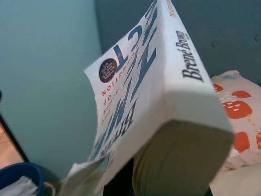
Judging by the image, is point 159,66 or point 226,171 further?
point 226,171

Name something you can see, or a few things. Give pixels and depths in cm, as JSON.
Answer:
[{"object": "book", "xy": [158, 82], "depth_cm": 5.9}]

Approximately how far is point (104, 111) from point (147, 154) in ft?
0.408

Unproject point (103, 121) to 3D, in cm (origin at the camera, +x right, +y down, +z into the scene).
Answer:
(-2.7, 2.5, 15.9)

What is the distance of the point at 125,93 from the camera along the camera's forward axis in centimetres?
12.0

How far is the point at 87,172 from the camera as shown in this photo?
9.0 centimetres

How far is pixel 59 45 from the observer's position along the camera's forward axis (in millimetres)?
555

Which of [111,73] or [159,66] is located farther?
[111,73]

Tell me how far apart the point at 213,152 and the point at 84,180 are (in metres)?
0.074

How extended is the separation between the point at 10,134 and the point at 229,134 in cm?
86.3

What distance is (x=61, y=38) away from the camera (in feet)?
1.786

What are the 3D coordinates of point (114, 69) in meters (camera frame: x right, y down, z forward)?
(-0.019, -0.029, 0.179)

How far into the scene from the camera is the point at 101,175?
0.277ft

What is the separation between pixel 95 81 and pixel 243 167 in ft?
1.646

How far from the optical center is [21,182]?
2.422 ft

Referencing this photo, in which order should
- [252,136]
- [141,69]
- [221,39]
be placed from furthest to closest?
[221,39], [252,136], [141,69]

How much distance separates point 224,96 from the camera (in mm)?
523

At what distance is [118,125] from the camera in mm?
99
